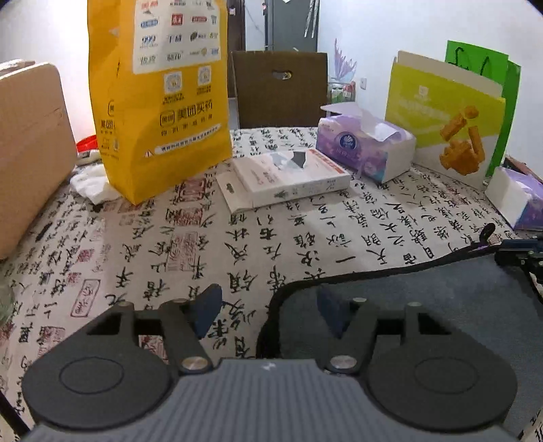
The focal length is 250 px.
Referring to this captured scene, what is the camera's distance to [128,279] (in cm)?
20.4

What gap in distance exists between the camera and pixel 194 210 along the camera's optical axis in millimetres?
283

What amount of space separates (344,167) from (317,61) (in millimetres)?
775

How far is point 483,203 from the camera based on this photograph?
30.5 centimetres

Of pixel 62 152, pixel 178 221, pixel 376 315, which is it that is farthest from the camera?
pixel 62 152

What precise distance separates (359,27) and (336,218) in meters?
1.949

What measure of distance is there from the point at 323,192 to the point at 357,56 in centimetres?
188.6

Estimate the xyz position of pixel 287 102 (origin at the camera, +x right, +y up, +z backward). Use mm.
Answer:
(73, 514, -967)

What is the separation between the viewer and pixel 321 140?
38.9 centimetres

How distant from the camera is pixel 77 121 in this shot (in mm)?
1970

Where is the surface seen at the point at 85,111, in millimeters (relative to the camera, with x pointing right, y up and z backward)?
(-1933, 1207, -1932)

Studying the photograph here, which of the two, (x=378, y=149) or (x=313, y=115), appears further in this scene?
(x=313, y=115)

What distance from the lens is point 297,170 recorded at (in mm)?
308

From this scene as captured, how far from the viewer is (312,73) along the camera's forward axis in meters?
0.903

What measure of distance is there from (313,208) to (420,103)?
272mm

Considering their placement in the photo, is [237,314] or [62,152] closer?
[237,314]

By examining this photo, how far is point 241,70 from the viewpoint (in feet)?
2.866

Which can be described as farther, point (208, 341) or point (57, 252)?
point (57, 252)

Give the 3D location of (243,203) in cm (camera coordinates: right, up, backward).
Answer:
(-3.1, 2.6, -28.7)

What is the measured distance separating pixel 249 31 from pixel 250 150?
4415 millimetres

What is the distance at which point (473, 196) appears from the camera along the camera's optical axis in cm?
32.1

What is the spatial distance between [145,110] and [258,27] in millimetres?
4485

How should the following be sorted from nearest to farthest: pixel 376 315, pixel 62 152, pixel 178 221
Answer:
pixel 376 315
pixel 178 221
pixel 62 152
